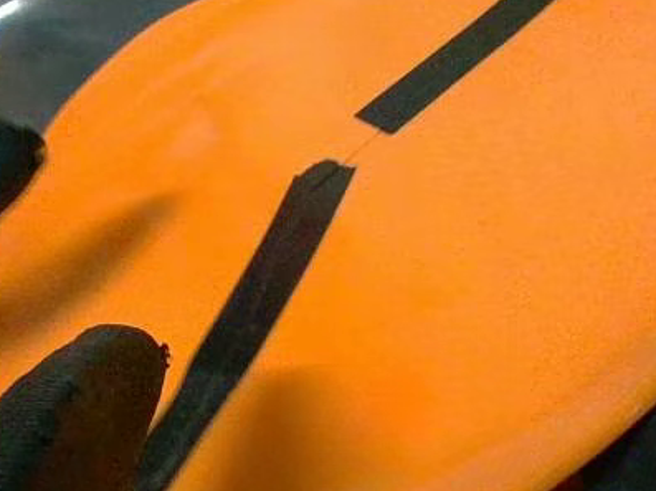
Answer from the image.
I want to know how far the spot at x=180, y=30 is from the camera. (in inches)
Approx. 10.0in
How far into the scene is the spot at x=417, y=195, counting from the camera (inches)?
Approx. 5.3in
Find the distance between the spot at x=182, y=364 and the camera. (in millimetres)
Approx. 137mm
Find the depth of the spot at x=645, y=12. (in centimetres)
Approx. 13.3cm
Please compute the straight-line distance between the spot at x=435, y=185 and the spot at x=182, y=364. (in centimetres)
Approx. 6.3cm
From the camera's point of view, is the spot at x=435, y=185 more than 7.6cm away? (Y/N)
Y
